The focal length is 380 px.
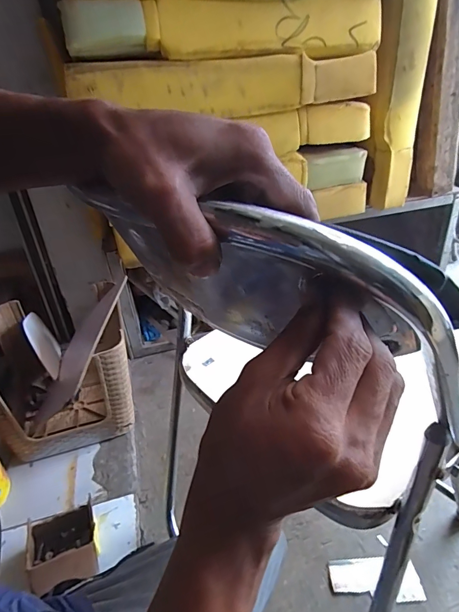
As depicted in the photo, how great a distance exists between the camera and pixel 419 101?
1027 millimetres

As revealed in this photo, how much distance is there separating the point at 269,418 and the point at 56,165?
21.2cm

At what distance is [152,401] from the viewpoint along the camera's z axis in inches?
43.45

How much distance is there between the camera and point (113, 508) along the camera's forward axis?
0.844 m

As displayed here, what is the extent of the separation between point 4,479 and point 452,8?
158.2 centimetres

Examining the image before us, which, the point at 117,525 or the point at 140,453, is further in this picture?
the point at 140,453

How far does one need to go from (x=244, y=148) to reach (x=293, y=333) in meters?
0.102

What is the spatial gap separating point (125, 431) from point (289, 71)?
0.985 m

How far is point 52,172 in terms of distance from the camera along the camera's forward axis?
0.851 ft

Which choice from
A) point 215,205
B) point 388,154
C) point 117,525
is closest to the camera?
point 215,205

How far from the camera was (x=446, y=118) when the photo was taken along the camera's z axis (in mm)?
1085

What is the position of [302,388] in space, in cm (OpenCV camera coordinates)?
(3.3, 3.7, 17.2)

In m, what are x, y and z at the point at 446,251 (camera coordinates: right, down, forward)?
(0.824, -0.208, 1.405)

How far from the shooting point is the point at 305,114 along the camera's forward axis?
3.144ft

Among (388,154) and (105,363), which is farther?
(388,154)

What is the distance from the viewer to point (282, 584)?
709 mm

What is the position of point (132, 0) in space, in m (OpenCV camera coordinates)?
(-0.202, -0.644, 0.767)

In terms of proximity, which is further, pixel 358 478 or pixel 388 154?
pixel 388 154

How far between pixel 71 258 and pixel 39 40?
57.5 centimetres

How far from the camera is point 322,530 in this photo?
30.78 inches

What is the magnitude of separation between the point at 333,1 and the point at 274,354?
3.392ft

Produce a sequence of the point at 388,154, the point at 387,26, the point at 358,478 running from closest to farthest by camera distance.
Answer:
the point at 358,478 < the point at 387,26 < the point at 388,154

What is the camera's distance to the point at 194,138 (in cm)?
19.2
